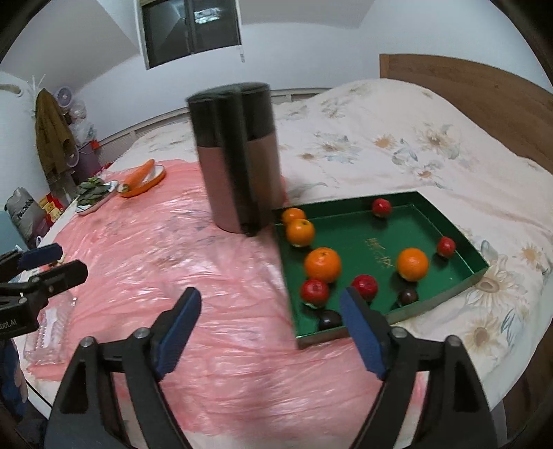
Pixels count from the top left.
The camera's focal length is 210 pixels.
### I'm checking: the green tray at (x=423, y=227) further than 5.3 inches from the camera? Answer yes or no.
yes

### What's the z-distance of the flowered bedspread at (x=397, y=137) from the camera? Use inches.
I'd say 21.9 inches.

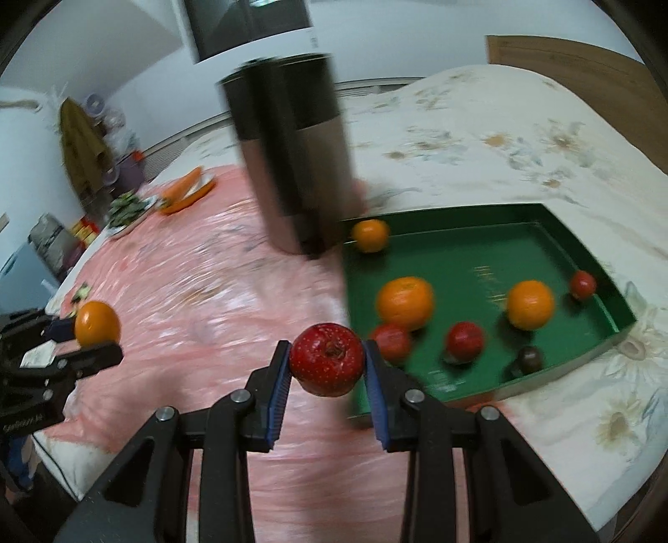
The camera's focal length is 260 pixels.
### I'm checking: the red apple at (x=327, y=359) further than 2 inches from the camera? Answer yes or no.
yes

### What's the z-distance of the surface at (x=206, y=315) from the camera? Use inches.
I'd say 10.1 inches.

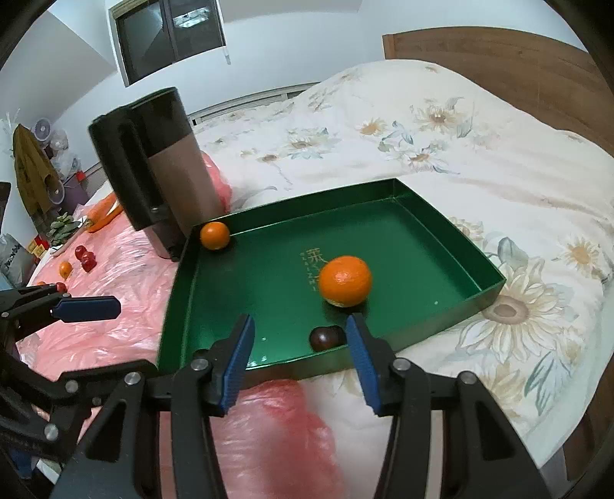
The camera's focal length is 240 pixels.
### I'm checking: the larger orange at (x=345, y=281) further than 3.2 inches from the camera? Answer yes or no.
yes

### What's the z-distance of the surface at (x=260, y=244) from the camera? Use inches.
I'd say 11.4 inches.

